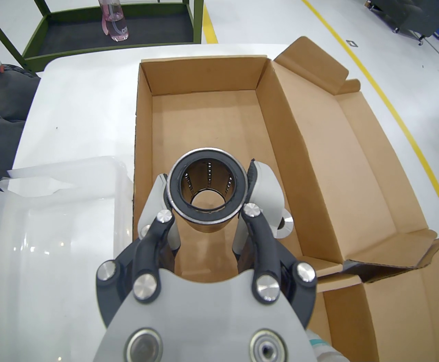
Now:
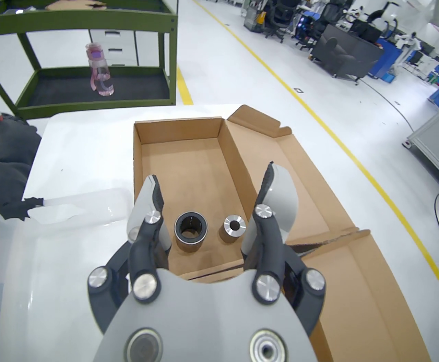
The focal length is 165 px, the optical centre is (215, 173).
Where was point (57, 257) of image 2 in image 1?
[49, 235]
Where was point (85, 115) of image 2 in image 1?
[86, 57]
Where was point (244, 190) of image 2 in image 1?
[291, 167]
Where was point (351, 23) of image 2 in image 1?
out of view
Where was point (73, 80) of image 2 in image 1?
[85, 25]
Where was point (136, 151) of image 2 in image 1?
[141, 103]
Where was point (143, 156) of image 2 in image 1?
[154, 113]
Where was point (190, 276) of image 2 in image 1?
hidden
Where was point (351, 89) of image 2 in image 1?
[414, 49]
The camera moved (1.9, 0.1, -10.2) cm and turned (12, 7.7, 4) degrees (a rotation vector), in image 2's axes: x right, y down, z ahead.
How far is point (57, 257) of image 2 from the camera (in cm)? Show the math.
In image 1: (49, 235)
Lens distortion: too large to triangulate
Depth ≈ 26.0 cm
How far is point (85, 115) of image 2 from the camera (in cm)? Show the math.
In image 1: (86, 57)
Lens distortion: too large to triangulate
Depth ≈ 44.5 cm
